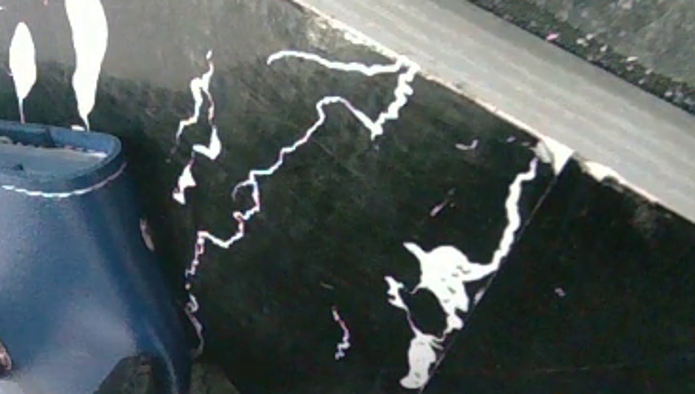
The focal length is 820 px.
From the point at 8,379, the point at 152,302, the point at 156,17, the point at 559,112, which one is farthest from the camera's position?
the point at 8,379

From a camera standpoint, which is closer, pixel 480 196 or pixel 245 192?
pixel 480 196

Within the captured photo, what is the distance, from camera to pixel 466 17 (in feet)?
0.317

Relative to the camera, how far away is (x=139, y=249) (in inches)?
4.98

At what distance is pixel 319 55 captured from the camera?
99 millimetres

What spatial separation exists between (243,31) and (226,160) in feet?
0.066

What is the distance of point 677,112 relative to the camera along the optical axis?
0.091 m

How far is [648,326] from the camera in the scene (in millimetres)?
92

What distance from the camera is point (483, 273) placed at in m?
0.100

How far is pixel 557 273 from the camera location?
9.5 centimetres

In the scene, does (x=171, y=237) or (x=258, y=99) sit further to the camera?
(x=171, y=237)

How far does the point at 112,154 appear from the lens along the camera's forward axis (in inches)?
4.72

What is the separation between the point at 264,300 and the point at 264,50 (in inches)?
1.62

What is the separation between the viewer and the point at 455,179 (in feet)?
0.316

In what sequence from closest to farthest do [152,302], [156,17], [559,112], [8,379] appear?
[559,112], [156,17], [152,302], [8,379]

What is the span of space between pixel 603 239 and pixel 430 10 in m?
0.031

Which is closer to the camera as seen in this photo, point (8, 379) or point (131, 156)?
point (131, 156)

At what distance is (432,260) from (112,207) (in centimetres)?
4.9

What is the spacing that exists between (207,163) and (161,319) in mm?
31

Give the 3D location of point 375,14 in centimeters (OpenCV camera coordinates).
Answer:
(0.3, -2.0, 9.6)

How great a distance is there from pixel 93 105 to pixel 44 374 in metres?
0.061

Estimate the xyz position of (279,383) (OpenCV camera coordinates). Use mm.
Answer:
(-11, 31, 133)

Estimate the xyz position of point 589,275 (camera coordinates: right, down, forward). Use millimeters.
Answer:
(25, 9, 93)
